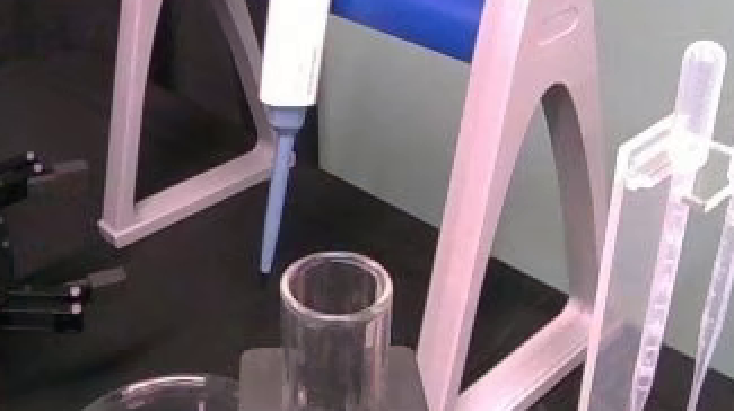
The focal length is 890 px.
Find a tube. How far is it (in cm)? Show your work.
Position in the image: (335, 290)
Edge pixels: (285, 405), (382, 405)
Size in the image = 382 - 285 = 97 px
True size: about 1.5 cm
Depth = focal length * true size / size in the image = 890 * 1.5 / 97 = 13.8 cm
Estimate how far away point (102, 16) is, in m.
0.95
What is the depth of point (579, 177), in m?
0.45
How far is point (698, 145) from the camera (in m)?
0.34
